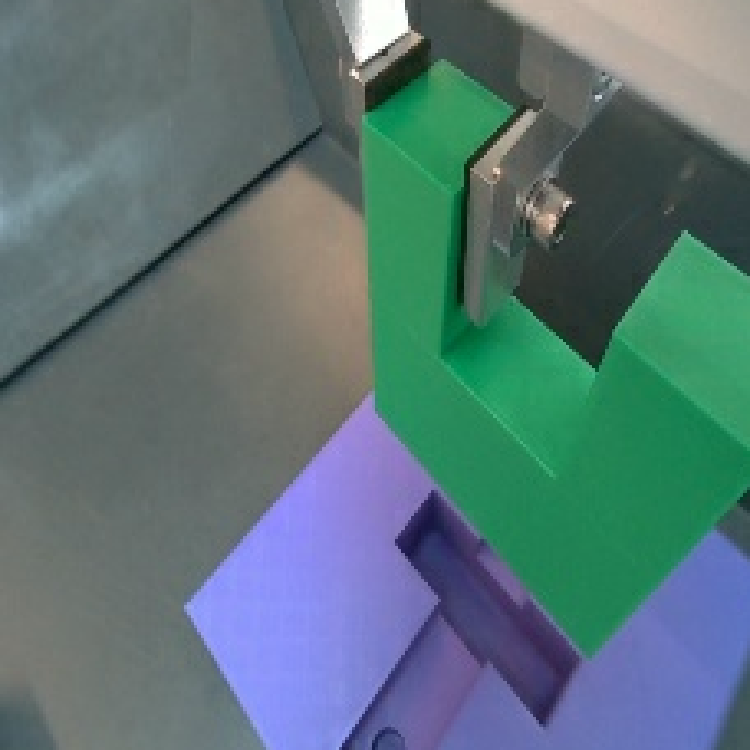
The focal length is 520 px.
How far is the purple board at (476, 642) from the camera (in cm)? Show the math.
Real size ≈ 25.8 cm
Endpoints: (234, 551), (714, 732)
Apparent size = √((714 − 234)² + (732 − 551)²) = 513 px
Distance = focal length × real size ÷ apparent size = 520 × 25.8 ÷ 513 = 26.2 cm
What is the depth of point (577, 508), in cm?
13.2
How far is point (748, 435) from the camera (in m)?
0.088
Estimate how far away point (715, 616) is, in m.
0.274
